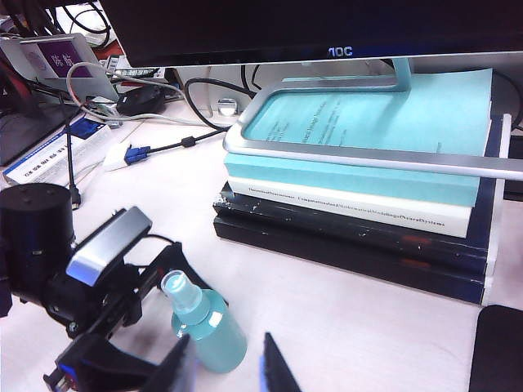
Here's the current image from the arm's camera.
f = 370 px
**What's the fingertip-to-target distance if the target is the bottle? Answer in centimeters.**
22.1 cm.

